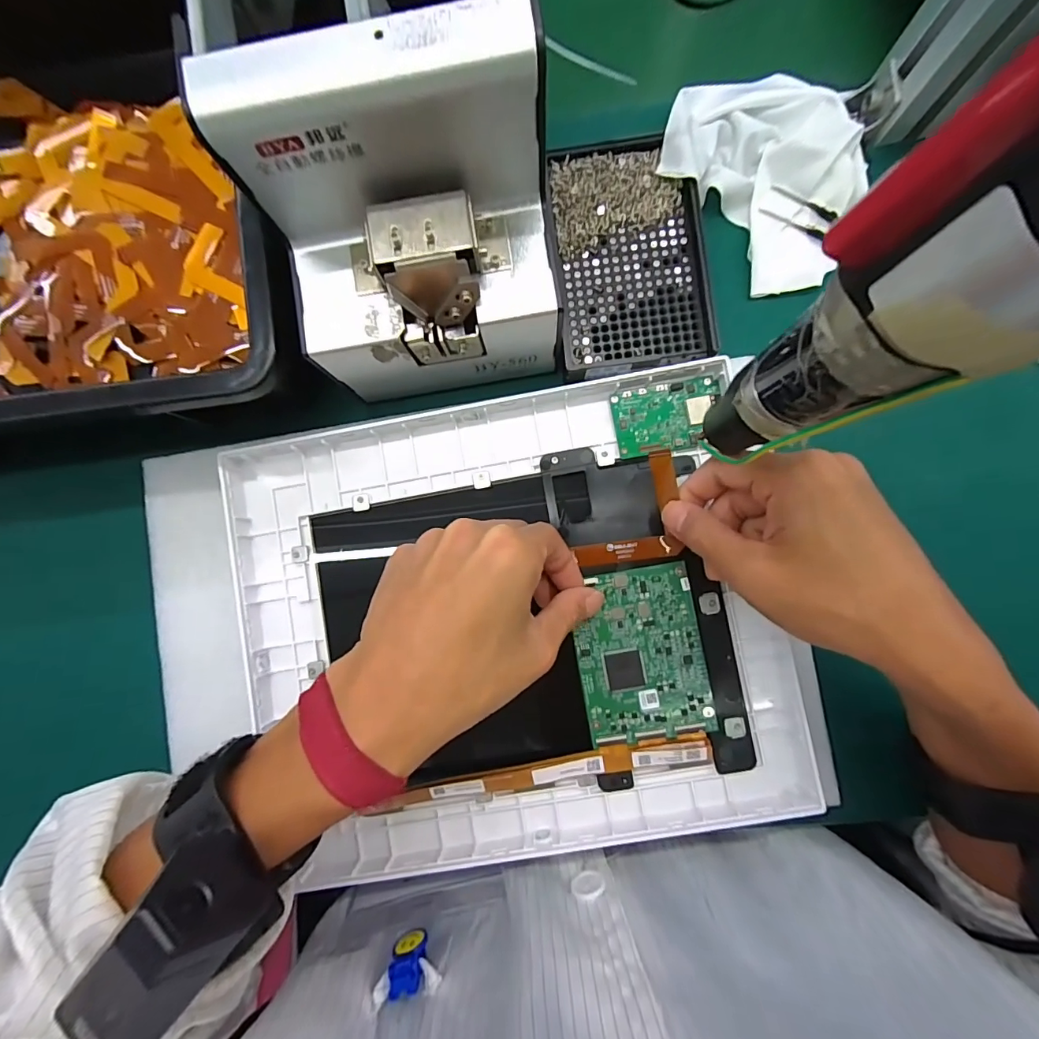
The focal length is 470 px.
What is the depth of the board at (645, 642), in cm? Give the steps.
Edge pixels: (627, 569), (654, 737)
Real size: about 9.6 cm
Size in the image = sqrt((654 - 627)^2 + (737 - 569)^2) = 170 px
Distance from the camera = focal length * real size / size in the image = 470 * 9.6 / 170 = 26.5 cm
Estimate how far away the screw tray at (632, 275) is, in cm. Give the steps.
Edge pixels: (610, 143), (642, 368)
Real size: about 13.6 cm
Size in the image = sqrt((642 - 610)^2 + (368 - 143)^2) = 227 px
Distance from the camera = focal length * real size / size in the image = 470 * 13.6 / 227 = 28.2 cm
